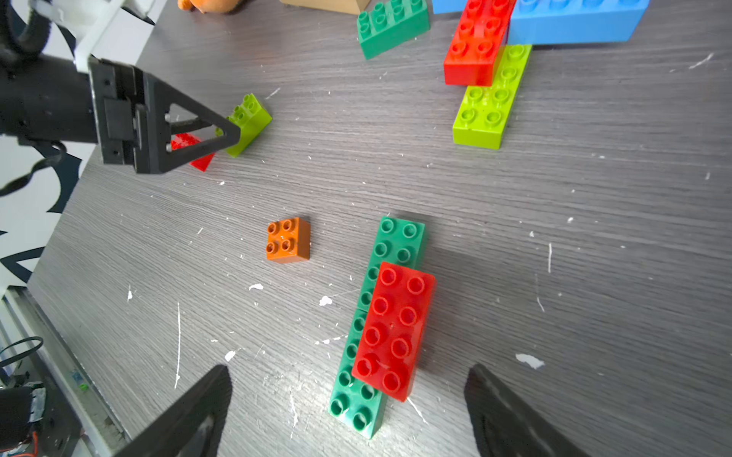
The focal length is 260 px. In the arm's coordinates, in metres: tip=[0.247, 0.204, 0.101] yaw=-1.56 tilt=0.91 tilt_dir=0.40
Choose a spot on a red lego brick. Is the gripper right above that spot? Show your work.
Red lego brick: at (387, 356)
Going straight down, the gripper lands at: (396, 363)
Gap right in the picture ≈ -0.005 m
Gap up in the picture ≈ 0.003 m
Picture right, in the arm's axes = (cos(yaw), sin(yaw)) = (cos(-1.56), sin(-1.56)) = (0.011, -1.000)
Picture up, in the arm's axes = (-sin(yaw), cos(yaw)) = (1.000, 0.011)
Move = gap right × picture right + gap up × picture up = -0.005 × (0.011, -1.000) + 0.003 × (1.000, 0.011) = (0.003, 0.005) m
Goal = tip + move = (0.247, 0.204) + (0.003, 0.005) = (0.250, 0.209) m
Length of the move = √(0.003² + 0.005²) = 0.006 m
Lined up (within 0.02 m)? 0.006 < 0.02, so yes
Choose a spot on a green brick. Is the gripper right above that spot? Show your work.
Green brick: at (484, 113)
Going straight down, the gripper lands at: (396, 363)
Gap right in the picture ≈ 0.065 m
Gap up in the picture ≈ 0.145 m
Picture right, in the arm's axes = (cos(yaw), sin(yaw)) = (cos(-1.56), sin(-1.56)) = (0.011, -1.000)
Picture up, in the arm's axes = (-sin(yaw), cos(yaw)) = (1.000, 0.011)
Move = gap right × picture right + gap up × picture up = 0.065 × (0.011, -1.000) + 0.145 × (1.000, 0.011) = (0.146, -0.063) m
Goal = tip + move = (0.247, 0.204) + (0.146, -0.063) = (0.393, 0.141) m
Length of the move = √(0.146² + (-0.063)²) = 0.159 m
Lined up (within 0.02 m)? 0.159 ≥ 0.02, so no
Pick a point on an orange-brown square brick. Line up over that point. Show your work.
Orange-brown square brick: at (288, 234)
Going straight down, the gripper lands at: (396, 363)
Gap right in the picture ≈ -0.094 m
Gap up in the picture ≈ 0.087 m
Picture right, in the arm's axes = (cos(yaw), sin(yaw)) = (cos(-1.56), sin(-1.56)) = (0.011, -1.000)
Picture up, in the arm's axes = (-sin(yaw), cos(yaw)) = (1.000, 0.011)
Move = gap right × picture right + gap up × picture up = -0.094 × (0.011, -1.000) + 0.087 × (1.000, 0.011) = (0.086, 0.095) m
Goal = tip + move = (0.247, 0.204) + (0.086, 0.095) = (0.333, 0.299) m
Length of the move = √(0.086² + 0.095²) = 0.128 m
Lined up to begin with (within 0.02 m)? 0.128 ≥ 0.02, so no
